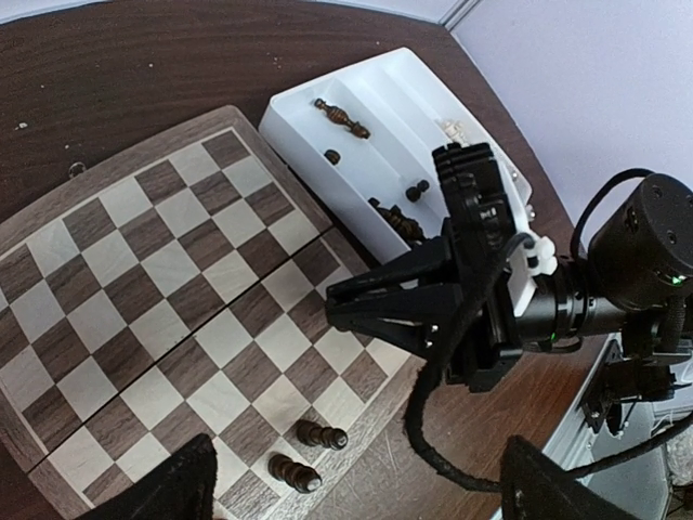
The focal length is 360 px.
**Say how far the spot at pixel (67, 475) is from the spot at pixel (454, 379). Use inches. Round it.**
10 inches

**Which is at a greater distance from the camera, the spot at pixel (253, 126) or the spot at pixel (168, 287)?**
The spot at pixel (253, 126)

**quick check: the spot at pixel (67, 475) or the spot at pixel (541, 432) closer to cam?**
The spot at pixel (67, 475)

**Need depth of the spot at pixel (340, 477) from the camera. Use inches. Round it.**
9 inches

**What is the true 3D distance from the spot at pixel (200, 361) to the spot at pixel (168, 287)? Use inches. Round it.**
2 inches

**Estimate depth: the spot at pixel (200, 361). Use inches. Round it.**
8 inches

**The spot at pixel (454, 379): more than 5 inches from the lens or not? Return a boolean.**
True

